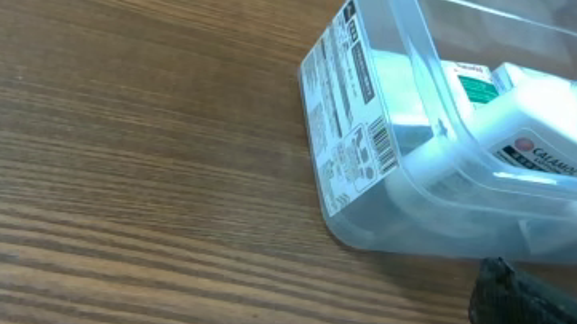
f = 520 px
Input: Am I, at my fingertips, closer than 7.8 in to the container at pixel (400, 195)?
Output: Yes
Input: How far is the white bottle at pixel (560, 123) displaced sideways from the gripper fingers (inches)? Just the number. Positive means left.
Output: -4.8
Input: Give the along-axis distance from the fingertip plane to the white bottle at pixel (560, 123). Report lengths in inches. Just the number.
Output: 3.8
